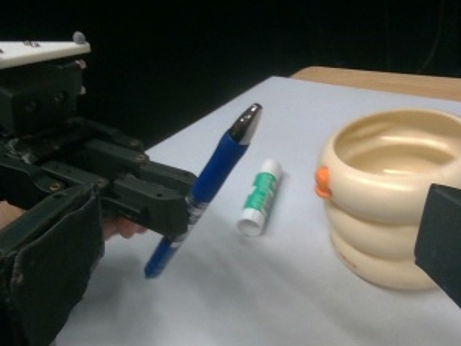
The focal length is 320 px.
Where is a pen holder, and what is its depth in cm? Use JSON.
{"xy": [405, 150], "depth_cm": 25.0}
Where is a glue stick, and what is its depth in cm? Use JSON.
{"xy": [259, 200], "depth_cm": 32.1}
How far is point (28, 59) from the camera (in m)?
0.168
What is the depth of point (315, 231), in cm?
29.6
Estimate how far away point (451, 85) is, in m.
0.455
